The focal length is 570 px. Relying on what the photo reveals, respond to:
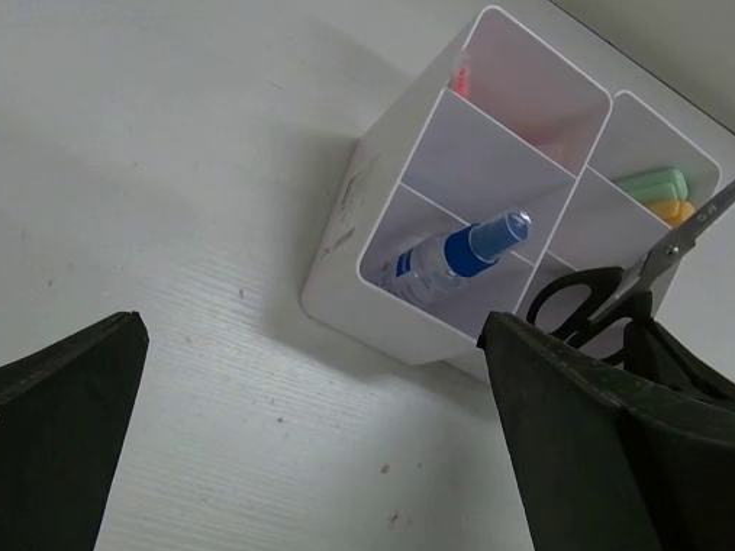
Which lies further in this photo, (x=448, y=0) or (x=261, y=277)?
(x=448, y=0)

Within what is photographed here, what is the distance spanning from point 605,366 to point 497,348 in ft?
0.130

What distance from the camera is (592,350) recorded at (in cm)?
35.2

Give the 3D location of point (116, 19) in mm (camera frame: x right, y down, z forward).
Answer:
(-150, -153, 325)

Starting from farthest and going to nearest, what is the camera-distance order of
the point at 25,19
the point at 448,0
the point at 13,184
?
the point at 448,0
the point at 25,19
the point at 13,184

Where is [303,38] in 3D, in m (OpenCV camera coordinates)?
(-0.045, -0.168, 0.395)

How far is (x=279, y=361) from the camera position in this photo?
0.317 meters

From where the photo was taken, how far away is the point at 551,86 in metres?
0.321

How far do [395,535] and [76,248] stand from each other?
23.2 cm

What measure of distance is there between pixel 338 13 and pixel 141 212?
0.226 m

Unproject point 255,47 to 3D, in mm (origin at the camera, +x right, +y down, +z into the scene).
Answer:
(-75, -153, 372)

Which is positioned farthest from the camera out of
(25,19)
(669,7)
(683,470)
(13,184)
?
(669,7)

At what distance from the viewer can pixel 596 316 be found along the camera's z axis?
328mm

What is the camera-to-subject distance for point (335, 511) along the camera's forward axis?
309 millimetres

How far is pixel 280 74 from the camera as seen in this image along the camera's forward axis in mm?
376

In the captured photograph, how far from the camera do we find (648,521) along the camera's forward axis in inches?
2.99

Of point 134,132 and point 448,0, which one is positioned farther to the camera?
point 448,0

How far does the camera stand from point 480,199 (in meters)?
0.349

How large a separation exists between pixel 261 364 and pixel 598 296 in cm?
19.4

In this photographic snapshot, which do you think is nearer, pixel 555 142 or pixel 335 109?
pixel 555 142

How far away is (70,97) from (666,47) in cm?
60.8

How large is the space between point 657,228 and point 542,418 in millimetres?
280

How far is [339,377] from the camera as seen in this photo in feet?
1.095
